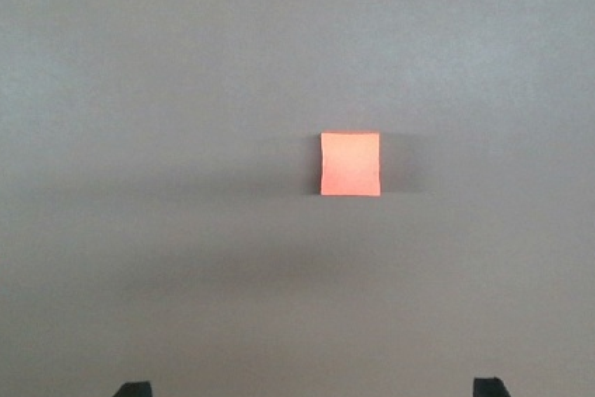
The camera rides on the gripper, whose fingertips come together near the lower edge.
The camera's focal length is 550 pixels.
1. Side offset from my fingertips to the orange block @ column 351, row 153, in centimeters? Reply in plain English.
1.6 centimetres to the right or so.
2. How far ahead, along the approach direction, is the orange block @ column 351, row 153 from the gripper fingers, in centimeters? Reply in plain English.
39.1 centimetres from the fingertips.
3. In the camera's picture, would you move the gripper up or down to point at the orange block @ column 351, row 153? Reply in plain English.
Direction: up.
